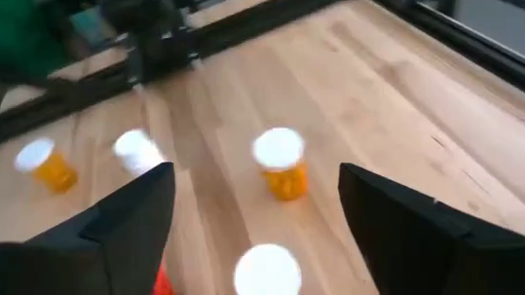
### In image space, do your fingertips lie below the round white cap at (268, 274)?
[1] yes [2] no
[2] no

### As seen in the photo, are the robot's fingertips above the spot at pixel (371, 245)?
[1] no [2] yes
[2] yes

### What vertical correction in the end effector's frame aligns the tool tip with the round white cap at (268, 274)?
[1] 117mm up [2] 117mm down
[2] 117mm down

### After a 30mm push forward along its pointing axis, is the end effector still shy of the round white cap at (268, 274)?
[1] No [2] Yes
[2] Yes

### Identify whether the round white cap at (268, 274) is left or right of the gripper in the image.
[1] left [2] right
[2] right

